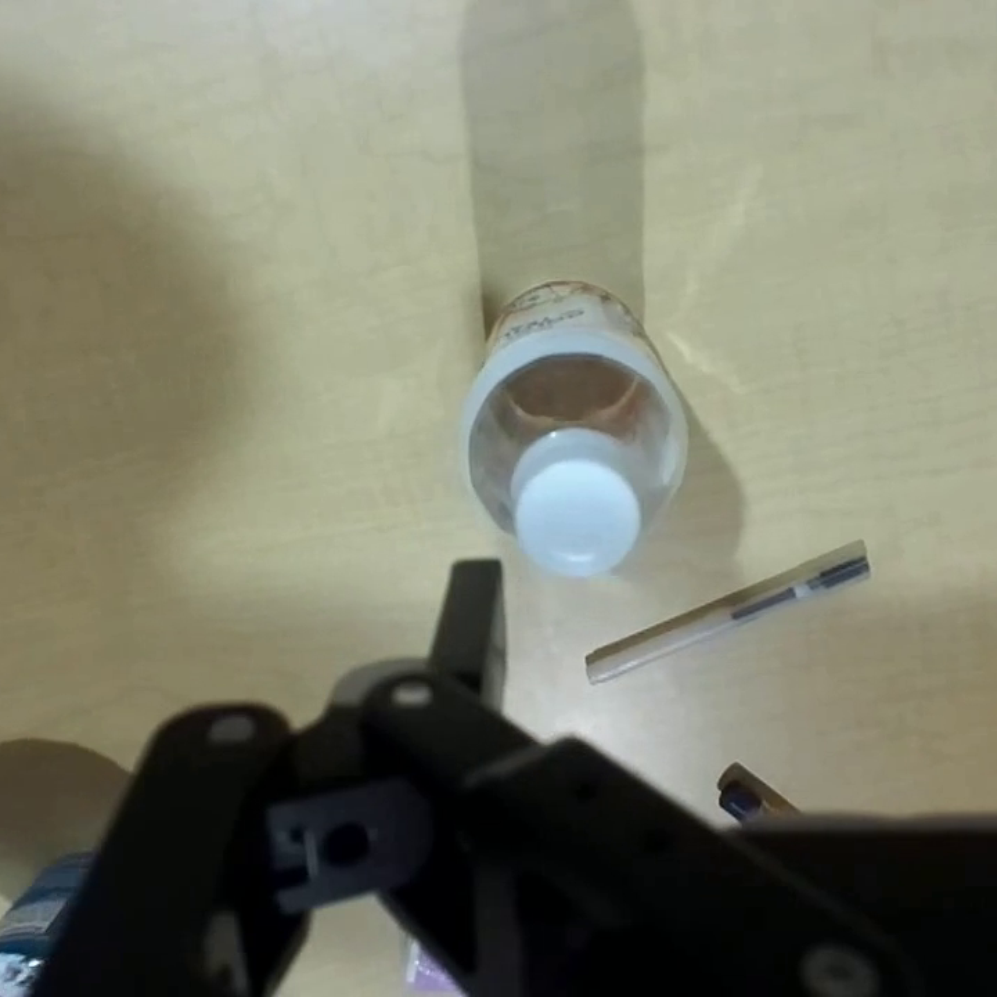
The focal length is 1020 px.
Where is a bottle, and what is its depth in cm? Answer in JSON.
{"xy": [571, 416], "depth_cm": 26.8}
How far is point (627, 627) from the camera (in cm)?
47.8
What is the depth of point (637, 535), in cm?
24.0
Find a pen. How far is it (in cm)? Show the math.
Position in the image: (726, 611)
Endpoints: (585, 669), (867, 556)
Size in pixels = √((867 − 585)² + (669 − 556)²) = 304 px
Real size ≈ 14.1 cm
Depth = focal length × real size ÷ size in pixels = 1020 × 14.1 ÷ 304 = 47.3 cm
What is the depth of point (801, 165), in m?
0.416
